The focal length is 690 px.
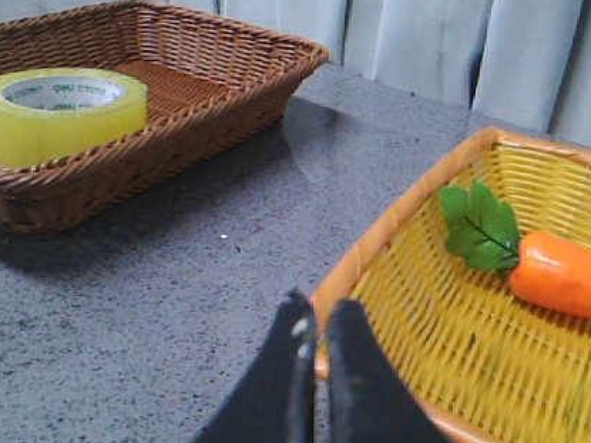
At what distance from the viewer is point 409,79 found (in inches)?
28.08

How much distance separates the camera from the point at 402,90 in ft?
2.361

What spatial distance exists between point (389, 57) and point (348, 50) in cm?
7.1

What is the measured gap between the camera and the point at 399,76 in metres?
0.719

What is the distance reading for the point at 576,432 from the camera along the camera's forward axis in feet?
1.077

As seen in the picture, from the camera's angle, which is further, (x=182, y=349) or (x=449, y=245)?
(x=449, y=245)

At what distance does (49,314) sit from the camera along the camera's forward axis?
0.377 meters

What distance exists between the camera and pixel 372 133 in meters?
0.617

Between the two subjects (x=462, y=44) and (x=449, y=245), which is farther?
(x=462, y=44)

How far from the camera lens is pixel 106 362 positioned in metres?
0.350

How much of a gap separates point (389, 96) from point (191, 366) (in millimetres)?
430

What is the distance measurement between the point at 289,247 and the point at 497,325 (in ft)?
0.447

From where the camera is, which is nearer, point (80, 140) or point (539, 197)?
point (80, 140)

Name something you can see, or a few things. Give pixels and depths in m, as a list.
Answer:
- yellow basket (539,391): 0.348 m

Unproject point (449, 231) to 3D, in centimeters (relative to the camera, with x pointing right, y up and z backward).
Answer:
(8.7, -0.6, -39.4)

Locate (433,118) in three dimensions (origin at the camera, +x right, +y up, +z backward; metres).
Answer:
(0.133, 0.098, -0.660)

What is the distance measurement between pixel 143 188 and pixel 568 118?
414 mm

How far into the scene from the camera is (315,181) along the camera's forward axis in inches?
20.79
